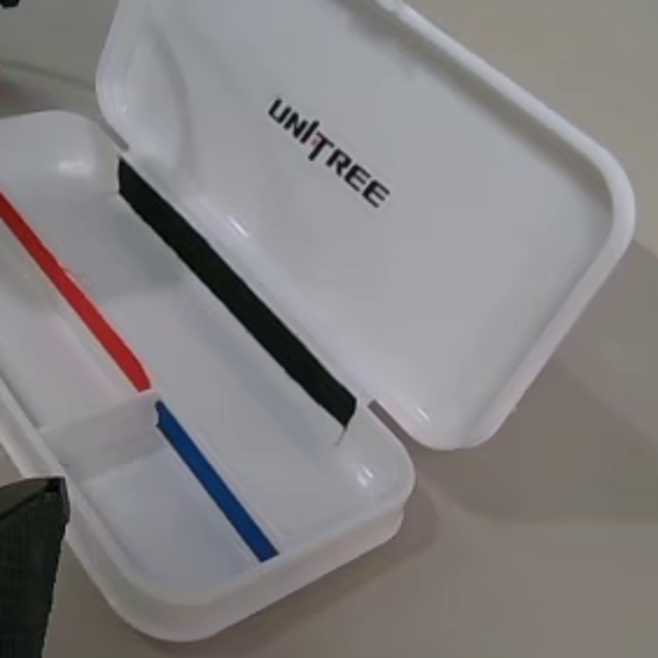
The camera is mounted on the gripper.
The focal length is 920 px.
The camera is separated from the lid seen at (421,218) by twenty-six centimetres.
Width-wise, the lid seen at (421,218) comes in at nine centimetres.
